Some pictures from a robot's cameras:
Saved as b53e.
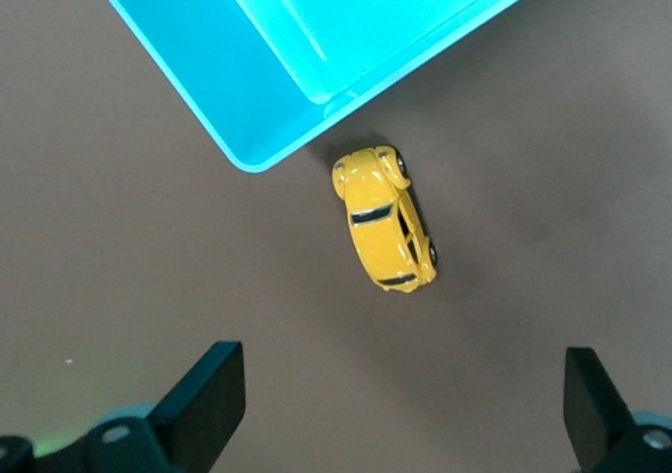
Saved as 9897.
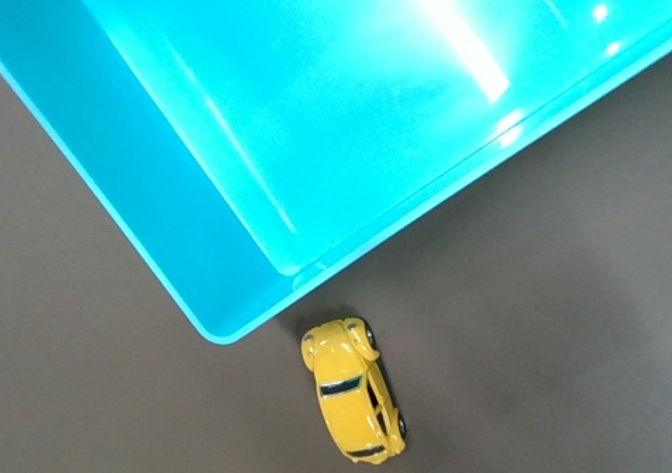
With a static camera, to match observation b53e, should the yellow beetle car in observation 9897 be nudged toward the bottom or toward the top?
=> toward the top
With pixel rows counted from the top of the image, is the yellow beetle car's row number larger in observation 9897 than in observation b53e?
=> yes
